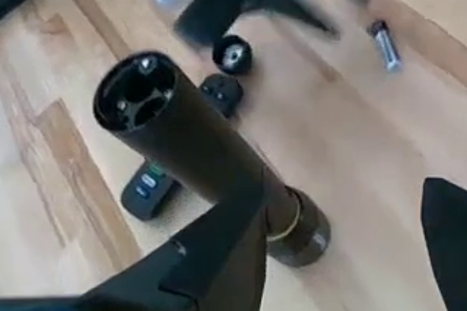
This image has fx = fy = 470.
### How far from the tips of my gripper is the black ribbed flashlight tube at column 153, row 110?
10 cm.

